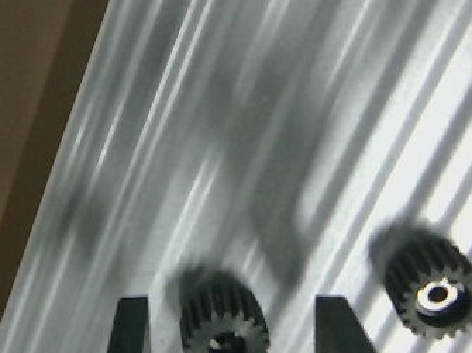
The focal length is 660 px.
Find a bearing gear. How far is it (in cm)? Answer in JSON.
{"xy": [223, 321], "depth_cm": 15.5}
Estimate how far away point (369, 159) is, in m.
0.157
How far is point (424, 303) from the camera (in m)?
0.159
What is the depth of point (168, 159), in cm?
15.7
